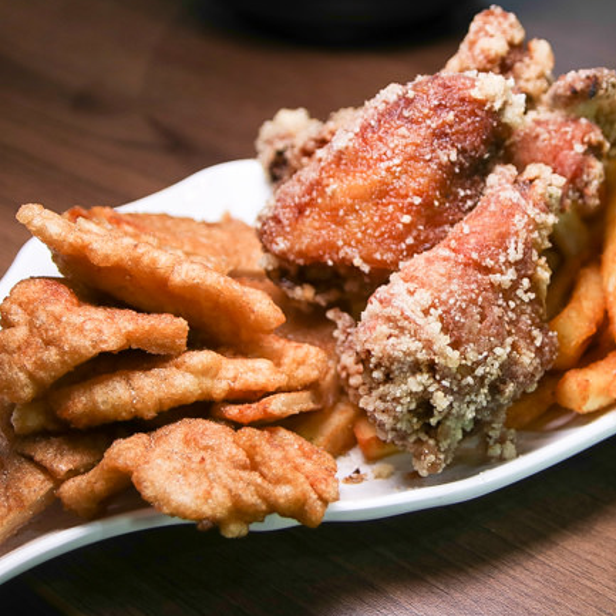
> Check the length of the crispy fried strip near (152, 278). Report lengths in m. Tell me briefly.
Along its longest axis, the crispy fried strip near (152, 278) measures 0.086 m.
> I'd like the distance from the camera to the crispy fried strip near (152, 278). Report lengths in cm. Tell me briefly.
The distance between the lens and the crispy fried strip near (152, 278) is 37.3 cm.
